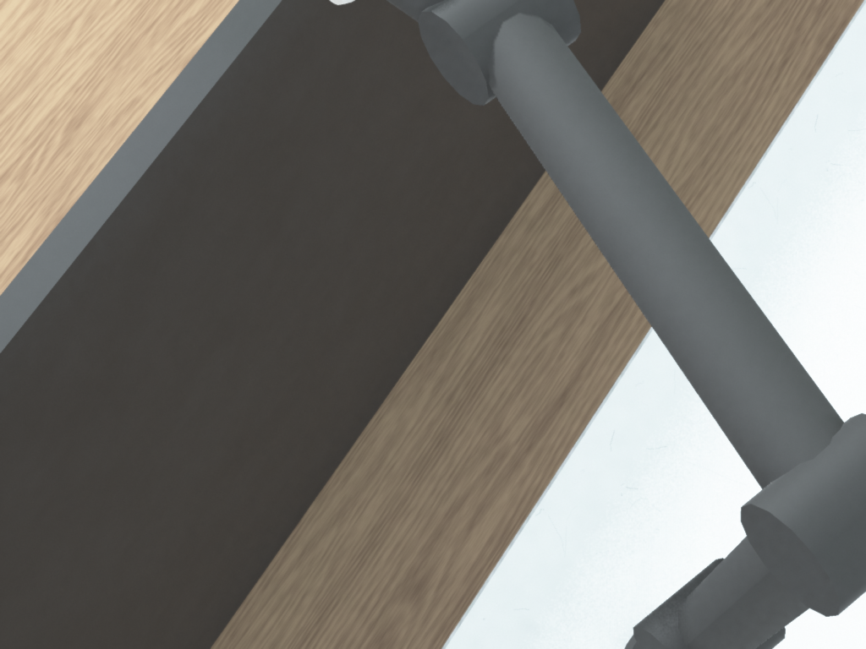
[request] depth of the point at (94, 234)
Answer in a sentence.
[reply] In camera coordinates, the point at (94, 234) has a depth of 95.1 cm.
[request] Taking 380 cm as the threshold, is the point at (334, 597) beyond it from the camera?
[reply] Nope.
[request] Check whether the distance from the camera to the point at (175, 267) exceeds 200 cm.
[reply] Nope.
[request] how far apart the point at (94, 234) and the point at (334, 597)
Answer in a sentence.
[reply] The distance of the point at (94, 234) from the point at (334, 597) is about 84.3 cm.
